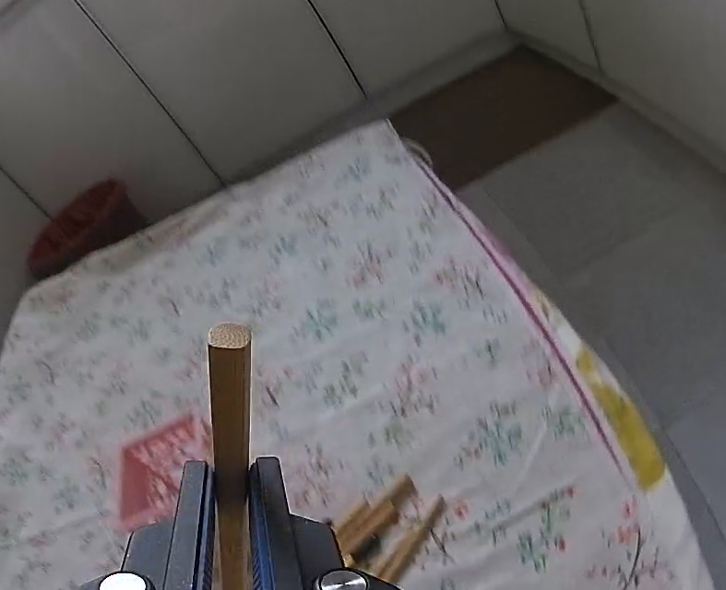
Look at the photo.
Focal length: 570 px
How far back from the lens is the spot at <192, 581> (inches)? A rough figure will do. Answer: About 3 inches.
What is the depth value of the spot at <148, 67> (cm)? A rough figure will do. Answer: About 107 centimeters.
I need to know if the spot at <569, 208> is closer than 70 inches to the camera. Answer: Yes.
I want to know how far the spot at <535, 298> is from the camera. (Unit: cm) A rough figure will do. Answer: About 44 centimeters.
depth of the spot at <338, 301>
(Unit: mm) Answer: About 530 millimeters.
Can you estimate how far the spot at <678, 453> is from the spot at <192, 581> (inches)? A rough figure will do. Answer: About 27 inches.
